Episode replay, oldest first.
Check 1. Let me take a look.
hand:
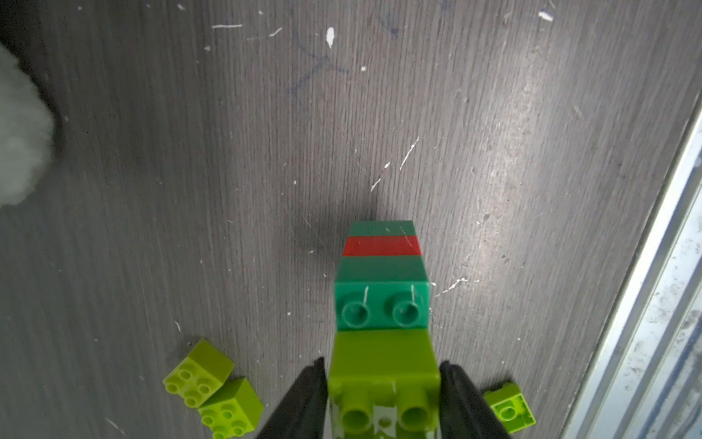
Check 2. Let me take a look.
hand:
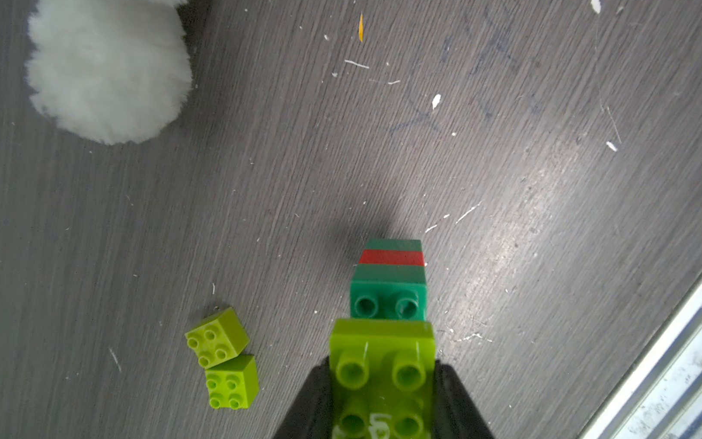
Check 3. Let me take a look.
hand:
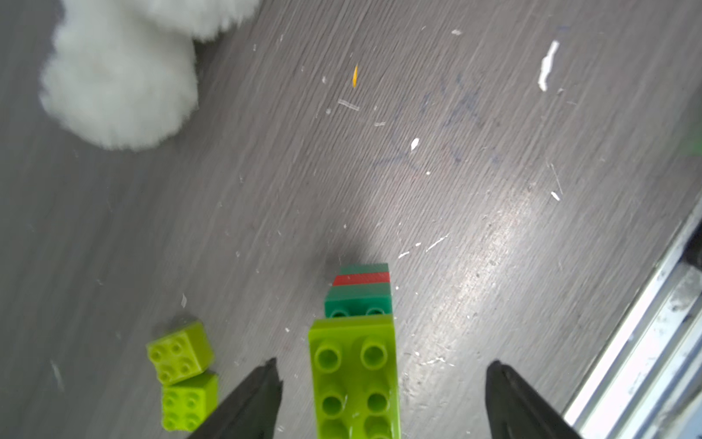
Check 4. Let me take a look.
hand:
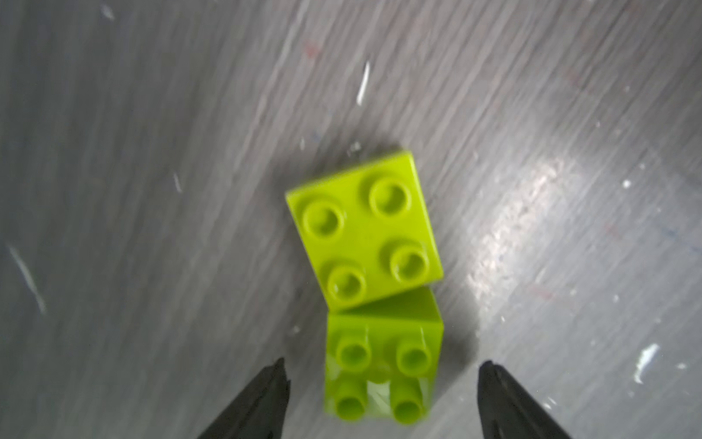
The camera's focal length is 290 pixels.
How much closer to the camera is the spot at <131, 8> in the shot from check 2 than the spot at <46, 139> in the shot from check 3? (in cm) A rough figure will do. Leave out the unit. 9
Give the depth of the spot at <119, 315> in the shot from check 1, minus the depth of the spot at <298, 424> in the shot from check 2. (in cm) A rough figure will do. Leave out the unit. 17
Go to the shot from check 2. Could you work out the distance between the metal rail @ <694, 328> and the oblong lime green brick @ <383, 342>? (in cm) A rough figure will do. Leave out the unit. 26
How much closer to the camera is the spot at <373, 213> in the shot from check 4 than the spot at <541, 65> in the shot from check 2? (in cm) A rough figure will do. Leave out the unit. 10
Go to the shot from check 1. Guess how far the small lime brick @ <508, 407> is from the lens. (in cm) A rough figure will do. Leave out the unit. 21
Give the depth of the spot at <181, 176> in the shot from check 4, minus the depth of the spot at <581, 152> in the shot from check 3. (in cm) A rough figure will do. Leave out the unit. -11
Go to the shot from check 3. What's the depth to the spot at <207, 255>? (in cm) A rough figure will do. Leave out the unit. 24
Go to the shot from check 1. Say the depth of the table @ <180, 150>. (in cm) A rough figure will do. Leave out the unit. 19
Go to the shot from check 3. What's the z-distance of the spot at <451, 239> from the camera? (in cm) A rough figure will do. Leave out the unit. 22
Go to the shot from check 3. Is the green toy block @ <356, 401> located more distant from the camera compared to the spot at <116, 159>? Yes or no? No.
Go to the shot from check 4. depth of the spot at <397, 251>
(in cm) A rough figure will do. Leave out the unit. 7
